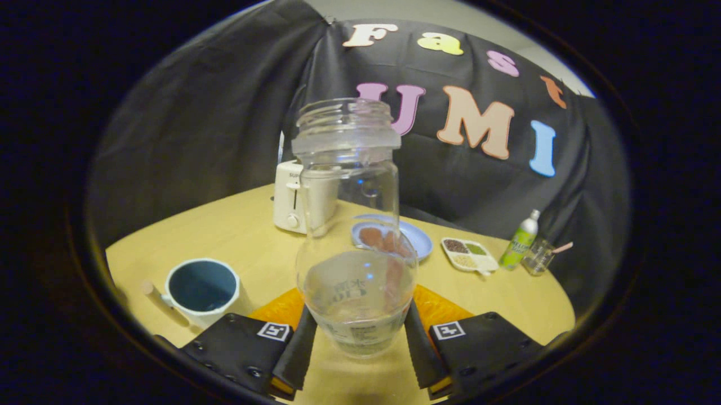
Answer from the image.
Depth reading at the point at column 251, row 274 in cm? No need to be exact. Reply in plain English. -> The distance between the lens and the point at column 251, row 274 is 25 centimetres.
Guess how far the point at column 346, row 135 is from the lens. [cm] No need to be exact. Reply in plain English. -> The point at column 346, row 135 lies at roughly 6 centimetres from the camera.
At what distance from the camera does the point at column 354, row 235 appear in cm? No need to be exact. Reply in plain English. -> The point at column 354, row 235 lies at roughly 8 centimetres from the camera.
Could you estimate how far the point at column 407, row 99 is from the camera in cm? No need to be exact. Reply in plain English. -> The camera sees the point at column 407, row 99 at a depth of 66 centimetres.
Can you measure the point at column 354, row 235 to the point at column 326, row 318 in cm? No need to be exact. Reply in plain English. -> The point at column 354, row 235 and the point at column 326, row 318 sit about 5 centimetres from each other.
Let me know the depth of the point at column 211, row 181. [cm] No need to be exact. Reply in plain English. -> Measured from the camera, the point at column 211, row 181 is 50 centimetres away.
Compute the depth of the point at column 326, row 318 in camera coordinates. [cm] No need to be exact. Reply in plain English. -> The estimated depth of the point at column 326, row 318 from the camera is 8 centimetres.
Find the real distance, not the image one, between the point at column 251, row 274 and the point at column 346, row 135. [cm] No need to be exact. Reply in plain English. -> A string stretched from the point at column 251, row 274 to the point at column 346, row 135 would measure 30 centimetres.
